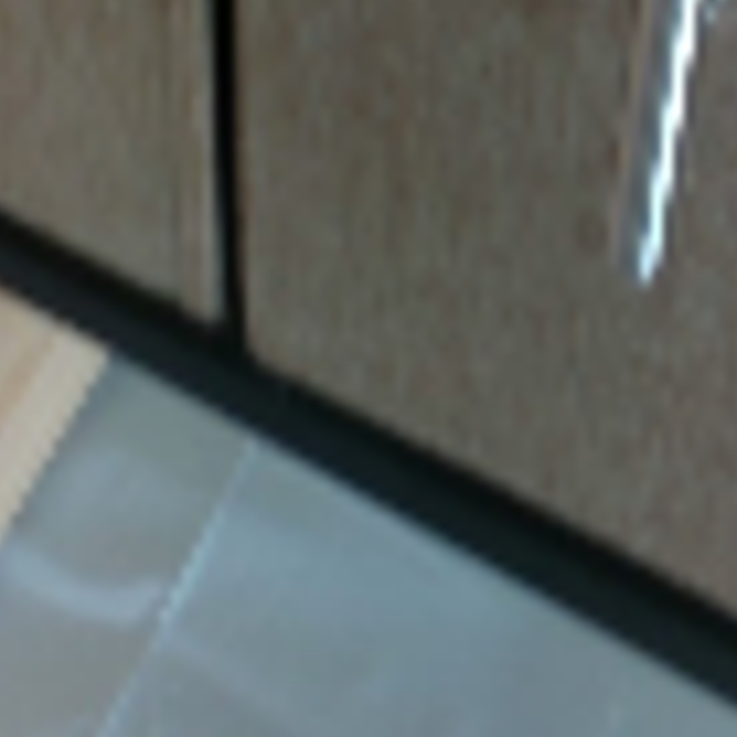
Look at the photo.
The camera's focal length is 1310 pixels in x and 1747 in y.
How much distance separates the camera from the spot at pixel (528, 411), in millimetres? about 319 millimetres
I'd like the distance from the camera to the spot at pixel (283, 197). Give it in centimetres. about 32.4 centimetres
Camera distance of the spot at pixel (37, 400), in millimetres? about 758 millimetres
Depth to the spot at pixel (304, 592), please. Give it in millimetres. about 790 millimetres
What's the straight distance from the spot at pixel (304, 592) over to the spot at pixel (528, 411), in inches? about 19.1 inches
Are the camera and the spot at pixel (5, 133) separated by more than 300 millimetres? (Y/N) Y
